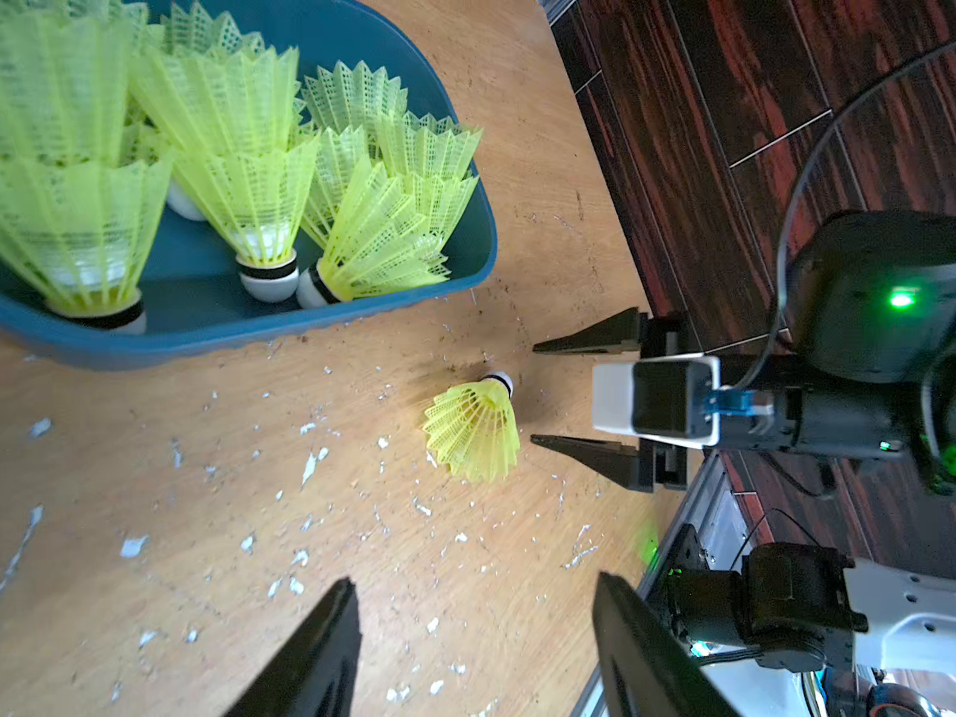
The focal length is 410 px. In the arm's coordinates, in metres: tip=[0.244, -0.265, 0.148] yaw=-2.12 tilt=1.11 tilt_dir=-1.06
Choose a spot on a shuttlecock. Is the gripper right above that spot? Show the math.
Shuttlecock: pixel (471, 428)
Going straight down, the gripper lands at: (257, 578)
Error right in the image ≈ 0.128 m
Error up in the image ≈ 0.090 m
Image right, in the arm's axes = (cos(yaw), sin(yaw)) = (cos(-2.12), sin(-2.12)) = (-0.522, -0.853)
Image up, in the arm's axes = (-sin(yaw), cos(yaw)) = (0.853, -0.522)
Move = error right × image right + error up × image up = 0.128 × (-0.522, -0.853) + 0.090 × (0.853, -0.522) = (0.010, -0.156) m
Goal = tip + move = (0.244, -0.265) + (0.010, -0.156) = (0.254, -0.421) m
Distance to move = √(0.010² + (-0.156)²) = 0.156 m
Lined up (within 0.02 m)? 0.156 ≥ 0.02, so no
